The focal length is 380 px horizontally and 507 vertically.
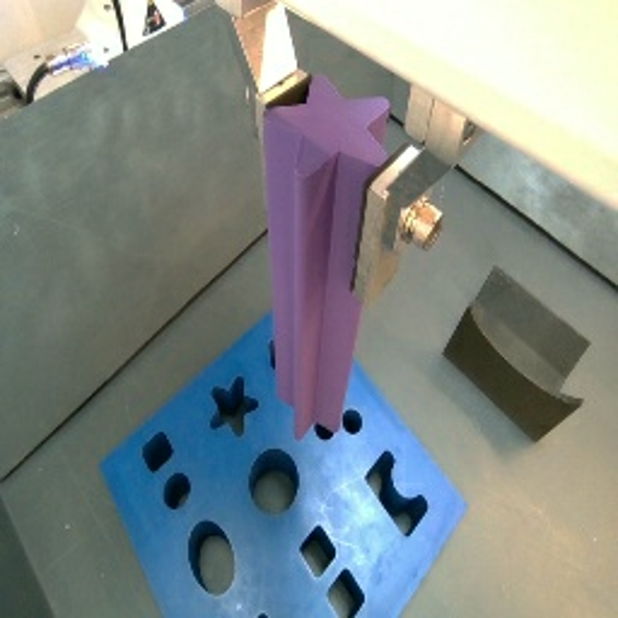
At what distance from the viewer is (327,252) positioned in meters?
0.152

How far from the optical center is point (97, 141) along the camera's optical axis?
14.95 inches

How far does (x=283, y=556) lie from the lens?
303 mm

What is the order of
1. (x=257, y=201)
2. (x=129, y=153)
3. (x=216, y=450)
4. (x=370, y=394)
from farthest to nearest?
(x=257, y=201), (x=129, y=153), (x=370, y=394), (x=216, y=450)

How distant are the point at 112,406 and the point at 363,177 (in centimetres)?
37.0

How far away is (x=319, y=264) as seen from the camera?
15.2 centimetres

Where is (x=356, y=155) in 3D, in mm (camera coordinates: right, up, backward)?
(18, 39, -126)

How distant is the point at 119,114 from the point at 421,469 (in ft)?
1.306

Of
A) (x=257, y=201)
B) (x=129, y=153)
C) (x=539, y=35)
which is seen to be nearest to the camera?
(x=539, y=35)

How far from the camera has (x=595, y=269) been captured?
20.15 inches

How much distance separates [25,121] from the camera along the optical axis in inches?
13.49

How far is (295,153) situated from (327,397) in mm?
114

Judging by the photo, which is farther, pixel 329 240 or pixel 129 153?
pixel 129 153

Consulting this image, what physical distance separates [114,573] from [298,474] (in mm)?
178

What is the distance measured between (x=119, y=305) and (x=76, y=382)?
7.3 cm

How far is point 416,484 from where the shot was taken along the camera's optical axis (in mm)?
332

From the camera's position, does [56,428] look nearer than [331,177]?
No

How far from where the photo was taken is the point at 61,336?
0.374 metres

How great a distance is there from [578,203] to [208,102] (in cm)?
48.7

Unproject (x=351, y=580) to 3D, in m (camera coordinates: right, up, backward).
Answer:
(0.041, -0.166, -0.309)

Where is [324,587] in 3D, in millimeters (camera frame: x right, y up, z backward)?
(18, -163, -295)

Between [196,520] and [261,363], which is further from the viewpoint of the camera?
[261,363]

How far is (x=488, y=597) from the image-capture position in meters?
0.340
